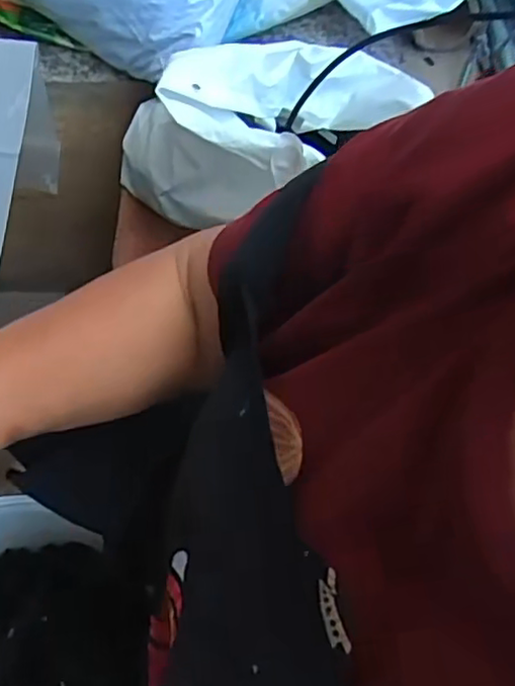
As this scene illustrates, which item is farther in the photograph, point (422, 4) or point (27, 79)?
point (422, 4)

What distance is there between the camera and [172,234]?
0.67 metres

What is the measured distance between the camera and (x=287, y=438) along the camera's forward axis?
0.28 metres

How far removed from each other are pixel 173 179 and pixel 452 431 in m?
0.46

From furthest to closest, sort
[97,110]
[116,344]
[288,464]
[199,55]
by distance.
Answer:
[97,110]
[199,55]
[116,344]
[288,464]

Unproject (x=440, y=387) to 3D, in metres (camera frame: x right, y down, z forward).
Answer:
(0.061, 0.014, 0.232)

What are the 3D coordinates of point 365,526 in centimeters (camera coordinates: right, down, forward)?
(3.7, 6.3, 24.2)

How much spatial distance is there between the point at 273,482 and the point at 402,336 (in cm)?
8.1

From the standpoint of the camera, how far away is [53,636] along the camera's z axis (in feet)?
2.00

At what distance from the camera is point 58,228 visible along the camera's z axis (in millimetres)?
868

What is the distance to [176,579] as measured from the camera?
0.989 feet

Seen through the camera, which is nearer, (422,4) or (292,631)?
(292,631)

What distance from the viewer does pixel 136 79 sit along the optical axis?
676 mm

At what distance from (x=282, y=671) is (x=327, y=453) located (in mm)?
75

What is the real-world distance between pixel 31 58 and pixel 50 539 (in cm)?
47.9

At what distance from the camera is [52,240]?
883 millimetres

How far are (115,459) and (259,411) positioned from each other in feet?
1.02

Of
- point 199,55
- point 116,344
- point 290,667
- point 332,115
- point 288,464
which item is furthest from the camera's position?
point 332,115

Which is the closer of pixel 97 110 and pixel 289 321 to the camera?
pixel 289 321

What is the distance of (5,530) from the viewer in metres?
0.63

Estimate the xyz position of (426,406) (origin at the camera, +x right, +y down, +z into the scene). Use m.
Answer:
(0.057, 0.021, 0.234)

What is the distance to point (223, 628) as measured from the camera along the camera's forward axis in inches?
10.66

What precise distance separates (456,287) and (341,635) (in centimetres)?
12.5
